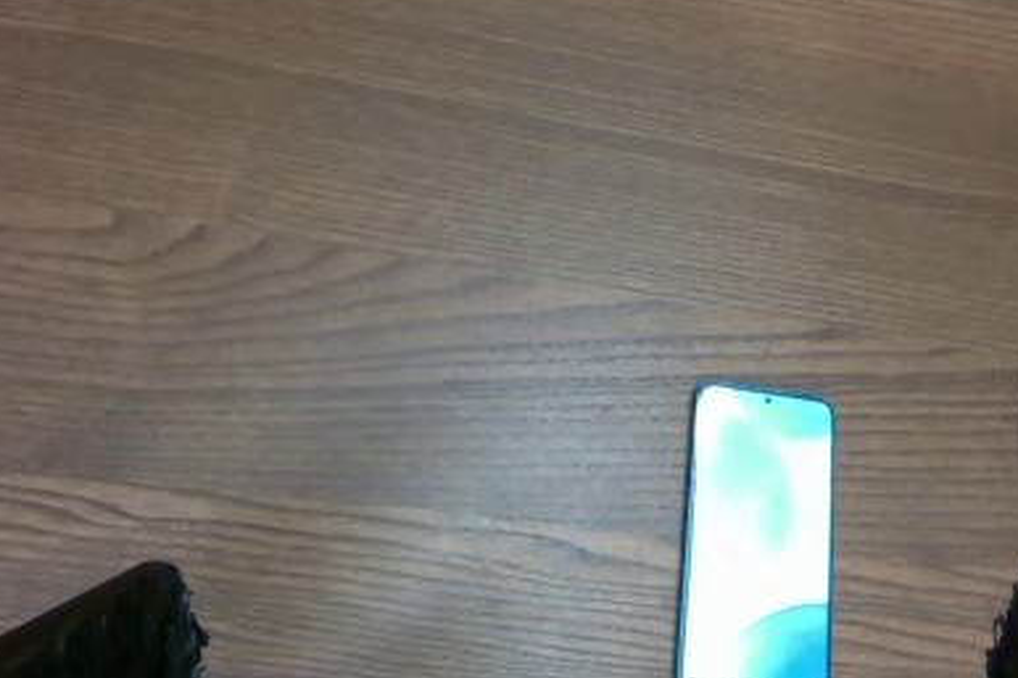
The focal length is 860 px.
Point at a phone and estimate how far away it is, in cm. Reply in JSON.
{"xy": [755, 629], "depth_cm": 40.6}
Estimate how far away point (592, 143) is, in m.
0.469
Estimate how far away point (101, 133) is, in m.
0.406
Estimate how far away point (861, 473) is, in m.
0.451
